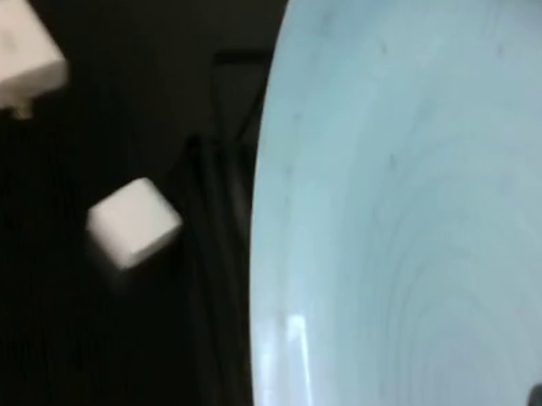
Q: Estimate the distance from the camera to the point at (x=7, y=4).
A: 0.489 metres
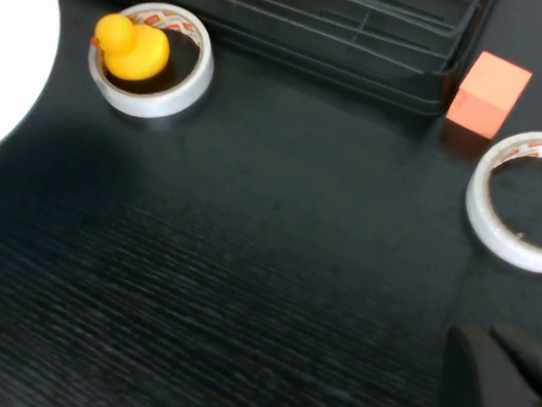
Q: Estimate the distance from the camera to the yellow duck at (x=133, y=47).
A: 0.420 metres
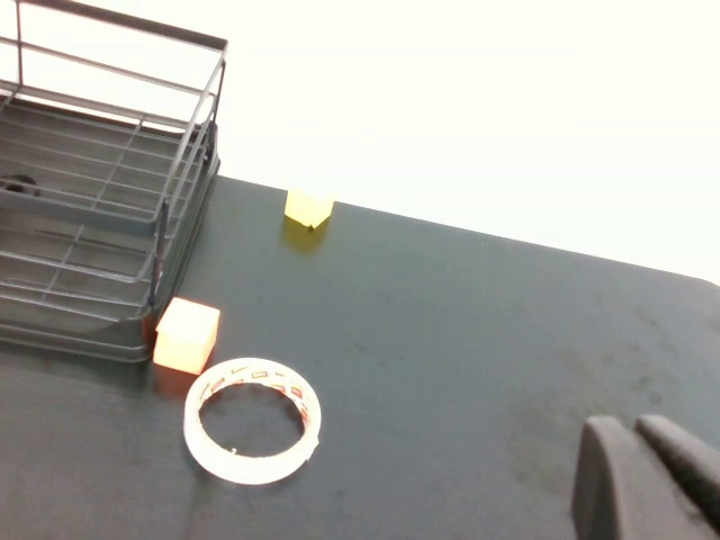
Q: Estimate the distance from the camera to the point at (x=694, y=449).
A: 0.102 metres
